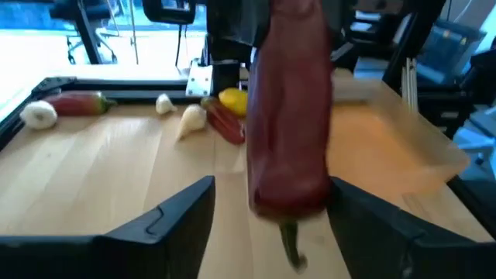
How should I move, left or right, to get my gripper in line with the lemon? Left.
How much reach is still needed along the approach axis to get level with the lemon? 38.1 cm.
